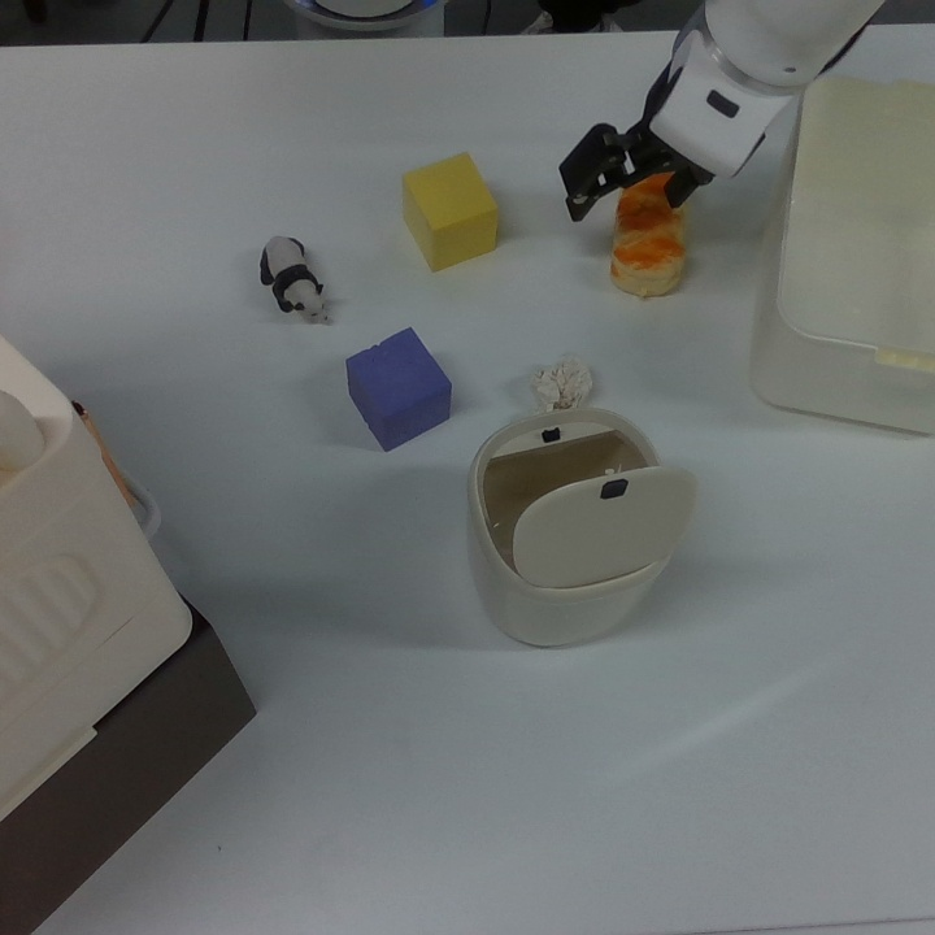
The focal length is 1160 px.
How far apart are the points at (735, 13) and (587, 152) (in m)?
0.159
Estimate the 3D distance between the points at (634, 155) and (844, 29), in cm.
18.7
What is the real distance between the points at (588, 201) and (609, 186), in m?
0.026
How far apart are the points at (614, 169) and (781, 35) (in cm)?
18.9
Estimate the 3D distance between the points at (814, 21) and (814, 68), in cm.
5.3
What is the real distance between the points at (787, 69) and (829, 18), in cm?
4.9
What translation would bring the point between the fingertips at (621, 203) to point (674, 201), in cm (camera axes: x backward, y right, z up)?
-0.8, 4.5, 0.3
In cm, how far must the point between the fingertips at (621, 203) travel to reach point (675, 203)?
4.7
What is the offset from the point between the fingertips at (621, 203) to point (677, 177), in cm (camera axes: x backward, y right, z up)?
0.1, 4.5, 2.1
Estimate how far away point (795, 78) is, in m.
0.732
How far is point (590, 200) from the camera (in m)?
0.891
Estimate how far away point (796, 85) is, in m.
0.737
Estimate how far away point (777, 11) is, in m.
0.684
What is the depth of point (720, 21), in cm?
72.5
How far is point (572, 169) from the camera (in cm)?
86.6
